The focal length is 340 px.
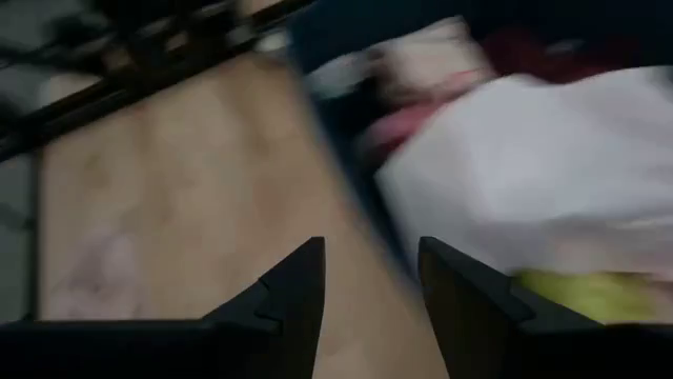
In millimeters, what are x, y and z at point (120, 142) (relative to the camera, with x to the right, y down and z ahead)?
(-378, -84, 588)

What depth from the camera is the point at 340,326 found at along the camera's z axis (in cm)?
39.1

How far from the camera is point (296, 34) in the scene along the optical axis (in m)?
0.266

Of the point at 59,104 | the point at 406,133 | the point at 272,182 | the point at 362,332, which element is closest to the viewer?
the point at 406,133

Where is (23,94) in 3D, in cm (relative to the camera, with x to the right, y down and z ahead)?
(-60.4, -18.5, 64.9)

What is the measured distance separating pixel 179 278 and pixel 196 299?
4.1cm

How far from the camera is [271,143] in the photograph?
1.751 ft

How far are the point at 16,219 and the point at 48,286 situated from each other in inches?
6.25

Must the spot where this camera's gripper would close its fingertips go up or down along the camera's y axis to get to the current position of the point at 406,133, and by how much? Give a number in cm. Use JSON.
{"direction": "up", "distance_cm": 5.9}

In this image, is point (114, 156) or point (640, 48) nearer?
point (640, 48)

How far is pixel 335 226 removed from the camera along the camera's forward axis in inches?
17.77

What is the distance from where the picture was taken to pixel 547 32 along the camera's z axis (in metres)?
0.331

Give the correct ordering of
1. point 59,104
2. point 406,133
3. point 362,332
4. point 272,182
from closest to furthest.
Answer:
point 406,133
point 362,332
point 272,182
point 59,104

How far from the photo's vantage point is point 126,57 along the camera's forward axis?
37.5 cm

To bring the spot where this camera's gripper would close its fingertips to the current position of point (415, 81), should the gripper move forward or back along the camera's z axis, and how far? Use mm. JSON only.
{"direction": "forward", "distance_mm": 151}

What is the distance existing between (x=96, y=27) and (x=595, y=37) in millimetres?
484

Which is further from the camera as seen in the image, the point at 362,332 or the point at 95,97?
the point at 95,97

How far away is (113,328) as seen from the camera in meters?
0.036

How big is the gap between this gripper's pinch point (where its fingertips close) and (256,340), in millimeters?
67

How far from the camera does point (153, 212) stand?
509 millimetres

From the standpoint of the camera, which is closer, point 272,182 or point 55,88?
point 272,182

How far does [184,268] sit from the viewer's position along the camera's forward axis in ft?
1.498

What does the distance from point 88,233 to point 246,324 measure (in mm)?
579

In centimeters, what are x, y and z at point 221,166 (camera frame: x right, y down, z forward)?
(-18.1, -3.7, 52.8)

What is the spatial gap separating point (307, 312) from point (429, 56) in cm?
25.1

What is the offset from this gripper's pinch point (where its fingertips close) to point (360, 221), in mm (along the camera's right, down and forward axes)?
(19, 22, 341)

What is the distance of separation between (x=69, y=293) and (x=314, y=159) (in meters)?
0.388
